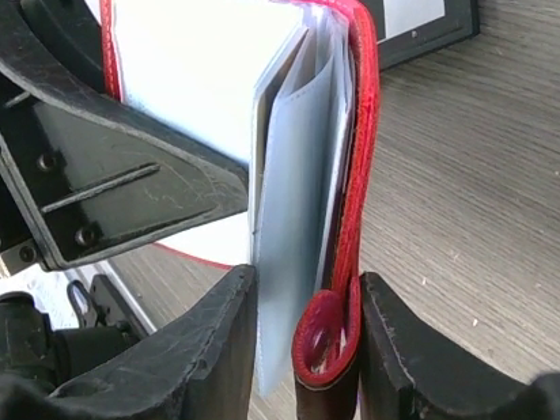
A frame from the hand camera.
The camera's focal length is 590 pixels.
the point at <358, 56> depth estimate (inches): 5.1
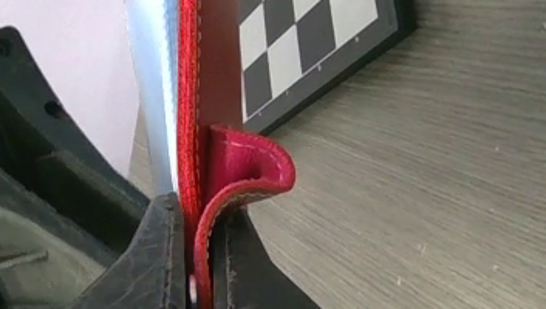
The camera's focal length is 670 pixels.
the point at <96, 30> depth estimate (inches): 29.7
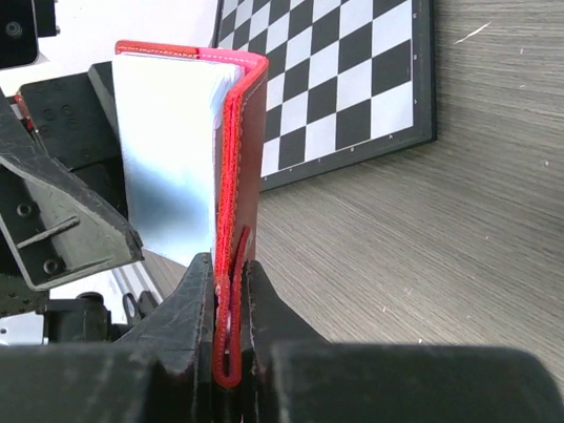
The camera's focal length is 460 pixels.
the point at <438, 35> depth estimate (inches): 13.8
